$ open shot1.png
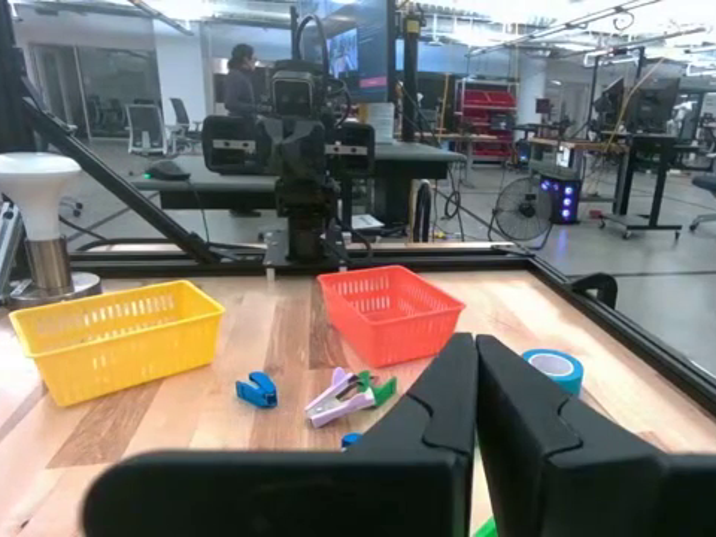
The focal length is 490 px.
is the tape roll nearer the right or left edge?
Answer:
right
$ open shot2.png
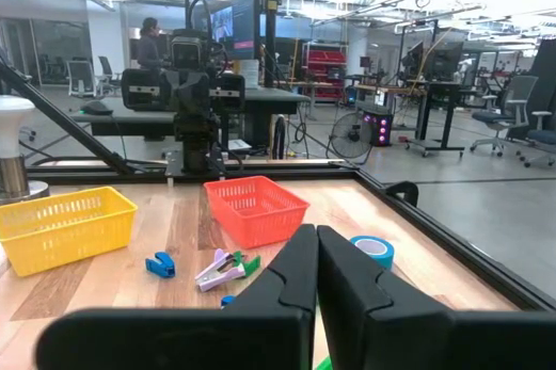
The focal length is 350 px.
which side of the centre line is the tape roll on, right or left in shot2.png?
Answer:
right
